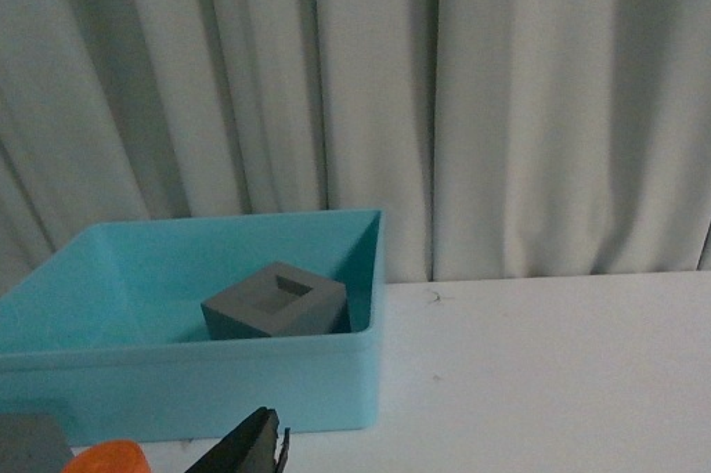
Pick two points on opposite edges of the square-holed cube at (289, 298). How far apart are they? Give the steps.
True size ≈ 12.1 cm
Edges: (202, 303), (344, 296)
Size in the image = sqrt((344 - 202)^2 + (303 - 296)^2) = 142 px
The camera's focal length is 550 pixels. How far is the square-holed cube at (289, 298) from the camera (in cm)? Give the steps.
Depth = focal length * true size / size in the image = 550 * 12.1 / 142 = 46.9 cm
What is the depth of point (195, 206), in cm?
58.4
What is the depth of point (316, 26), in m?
0.51
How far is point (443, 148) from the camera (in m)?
0.56
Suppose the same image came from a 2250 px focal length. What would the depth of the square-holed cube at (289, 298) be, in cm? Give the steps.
Depth = focal length * true size / size in the image = 2250 * 12.1 / 142 = 191.7 cm
